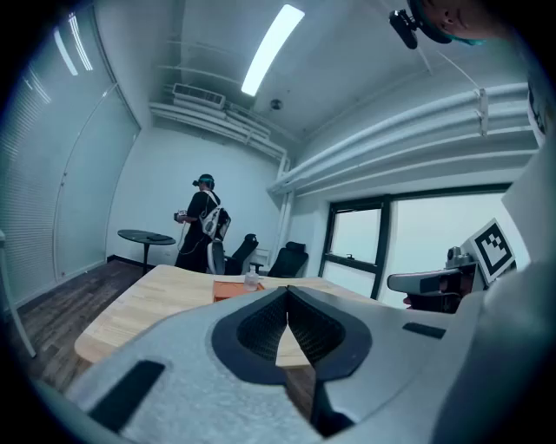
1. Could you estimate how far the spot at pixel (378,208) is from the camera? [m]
It's about 1.443 metres away.
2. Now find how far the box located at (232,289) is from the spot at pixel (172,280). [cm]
Estimated: 36.4 centimetres.
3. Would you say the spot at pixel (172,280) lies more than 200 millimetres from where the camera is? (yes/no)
Yes
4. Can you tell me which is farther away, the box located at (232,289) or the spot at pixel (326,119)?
Probably the spot at pixel (326,119).
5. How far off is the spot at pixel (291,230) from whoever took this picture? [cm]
It's roughly 254.5 centimetres from the lens.
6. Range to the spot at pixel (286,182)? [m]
The camera is 2.386 metres from the spot at pixel (286,182).
